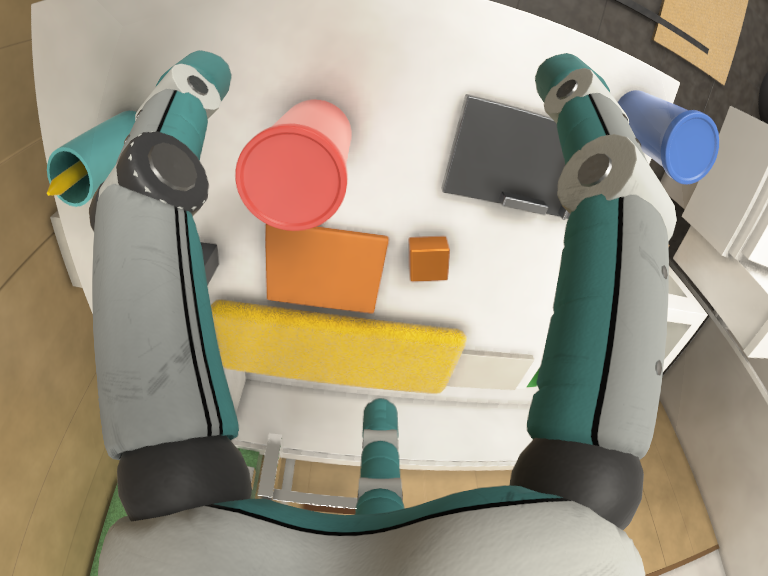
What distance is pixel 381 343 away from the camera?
1.872 feet

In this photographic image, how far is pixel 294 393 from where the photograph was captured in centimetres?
155.9

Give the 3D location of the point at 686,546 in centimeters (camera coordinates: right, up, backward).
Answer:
(161.6, -138.1, -128.3)

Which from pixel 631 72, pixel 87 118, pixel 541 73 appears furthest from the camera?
pixel 87 118

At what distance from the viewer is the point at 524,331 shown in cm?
60.8

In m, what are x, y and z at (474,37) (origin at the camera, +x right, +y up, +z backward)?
(0.095, 0.262, -0.339)

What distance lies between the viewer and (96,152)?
11.73 inches

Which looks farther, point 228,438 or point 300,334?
point 300,334

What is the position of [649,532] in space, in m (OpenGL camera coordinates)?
(1.361, -1.253, -1.373)

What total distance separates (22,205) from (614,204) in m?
1.060

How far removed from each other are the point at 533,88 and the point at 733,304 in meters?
1.088

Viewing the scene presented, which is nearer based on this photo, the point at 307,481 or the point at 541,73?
the point at 541,73

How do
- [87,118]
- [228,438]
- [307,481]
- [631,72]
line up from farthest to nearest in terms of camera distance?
[307,481] > [87,118] > [631,72] > [228,438]

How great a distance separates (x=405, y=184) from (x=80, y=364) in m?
1.129

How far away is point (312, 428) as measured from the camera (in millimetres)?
1445

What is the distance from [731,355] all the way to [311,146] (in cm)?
248.8

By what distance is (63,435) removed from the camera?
2.658 feet

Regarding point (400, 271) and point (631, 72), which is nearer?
point (631, 72)

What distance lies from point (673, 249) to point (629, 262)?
2.000 m

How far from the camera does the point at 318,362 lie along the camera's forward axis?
59.8 centimetres

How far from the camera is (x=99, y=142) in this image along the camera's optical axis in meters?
0.305

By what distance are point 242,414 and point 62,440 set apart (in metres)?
0.735

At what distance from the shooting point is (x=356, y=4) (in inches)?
12.53
